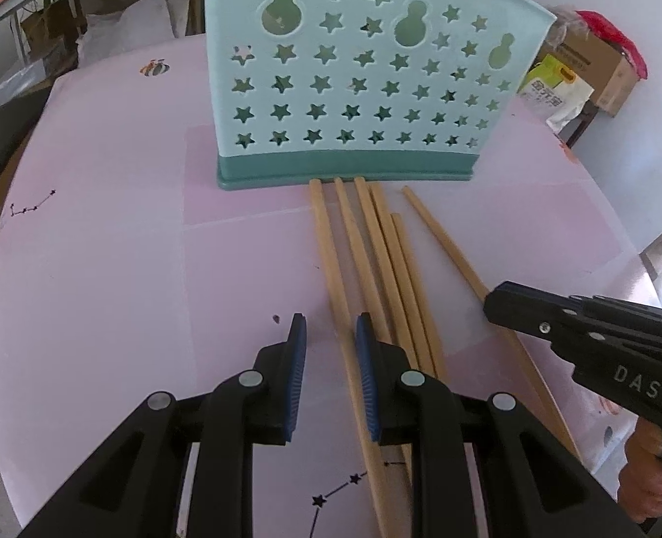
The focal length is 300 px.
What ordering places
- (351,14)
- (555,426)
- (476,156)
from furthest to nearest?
(476,156)
(555,426)
(351,14)

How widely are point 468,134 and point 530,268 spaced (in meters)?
0.10

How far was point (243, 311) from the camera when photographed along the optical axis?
132 mm

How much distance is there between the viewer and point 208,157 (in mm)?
176

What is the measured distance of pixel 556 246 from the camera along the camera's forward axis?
0.19 m

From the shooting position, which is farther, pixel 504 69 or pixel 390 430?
pixel 504 69

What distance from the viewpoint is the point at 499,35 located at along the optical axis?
0.10 meters

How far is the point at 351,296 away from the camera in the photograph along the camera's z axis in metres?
0.14

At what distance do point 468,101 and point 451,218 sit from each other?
0.248ft

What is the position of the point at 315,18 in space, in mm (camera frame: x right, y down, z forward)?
(-6, -101, 91)

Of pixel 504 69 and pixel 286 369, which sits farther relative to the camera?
pixel 504 69

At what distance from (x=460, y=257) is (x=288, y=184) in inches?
4.31

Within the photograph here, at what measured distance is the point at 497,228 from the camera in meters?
0.18

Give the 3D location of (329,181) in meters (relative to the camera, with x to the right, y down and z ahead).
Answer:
(-0.001, -0.053, 0.179)

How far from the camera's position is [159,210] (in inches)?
5.94

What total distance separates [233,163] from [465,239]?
5.69 inches

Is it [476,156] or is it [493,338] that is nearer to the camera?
[493,338]

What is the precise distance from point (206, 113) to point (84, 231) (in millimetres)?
131

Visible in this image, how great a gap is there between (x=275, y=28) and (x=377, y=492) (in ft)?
0.64

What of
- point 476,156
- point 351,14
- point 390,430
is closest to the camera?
point 390,430

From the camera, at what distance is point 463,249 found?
0.17m

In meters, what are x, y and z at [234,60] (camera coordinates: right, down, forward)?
(-0.042, -0.088, 0.101)

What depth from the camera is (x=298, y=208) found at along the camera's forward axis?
6.52 inches
